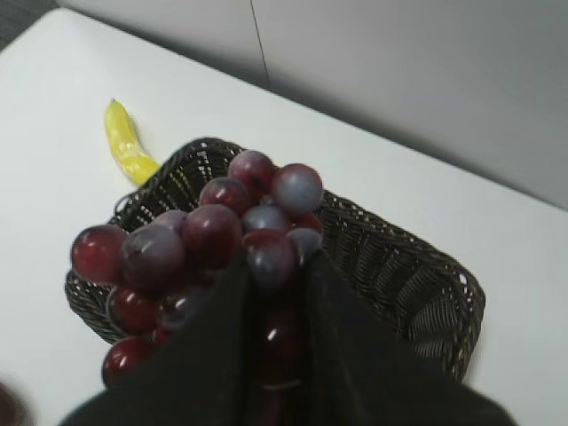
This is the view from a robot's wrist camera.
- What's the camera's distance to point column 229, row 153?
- 39.0 centimeters
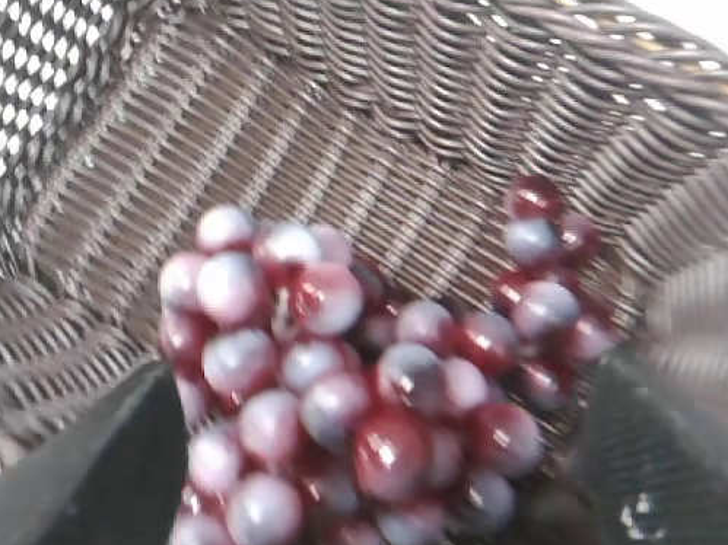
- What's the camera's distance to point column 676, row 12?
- 28.2 centimeters
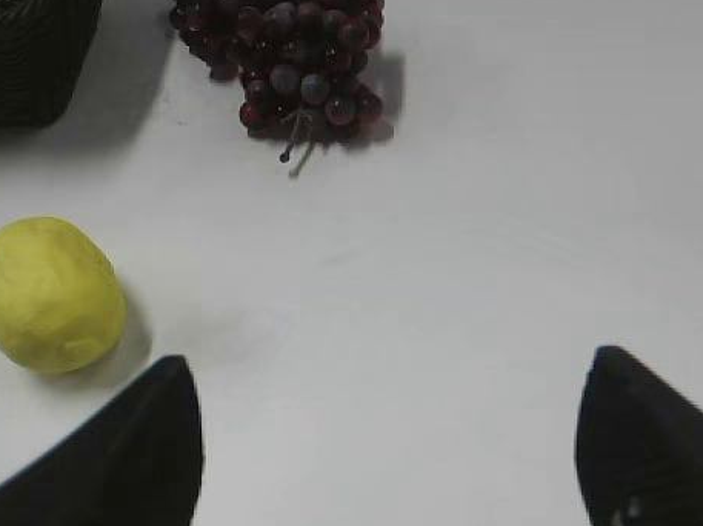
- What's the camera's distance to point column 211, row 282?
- 40.8 centimeters
